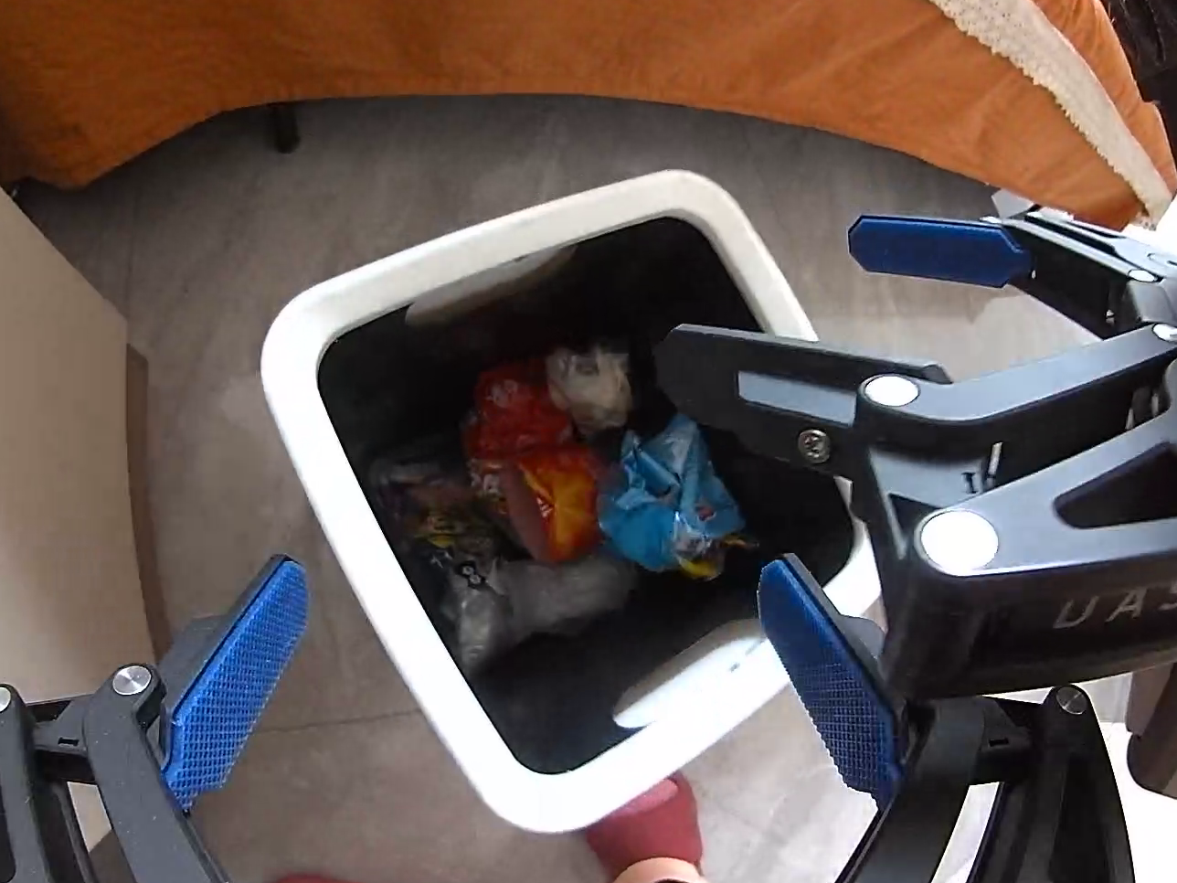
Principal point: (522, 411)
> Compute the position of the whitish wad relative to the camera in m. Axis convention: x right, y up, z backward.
[0.039, 0.019, -0.346]
